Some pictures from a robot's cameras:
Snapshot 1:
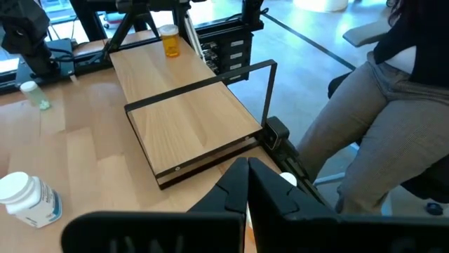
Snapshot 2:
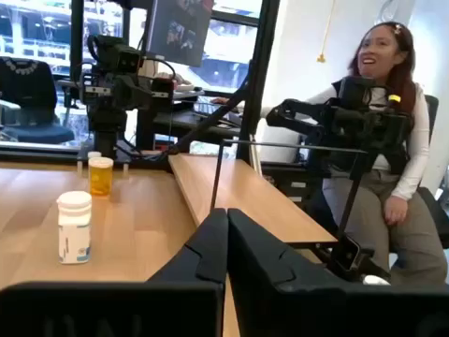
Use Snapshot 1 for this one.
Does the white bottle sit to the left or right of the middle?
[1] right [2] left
[2] left
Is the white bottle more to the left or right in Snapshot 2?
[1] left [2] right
[1] left
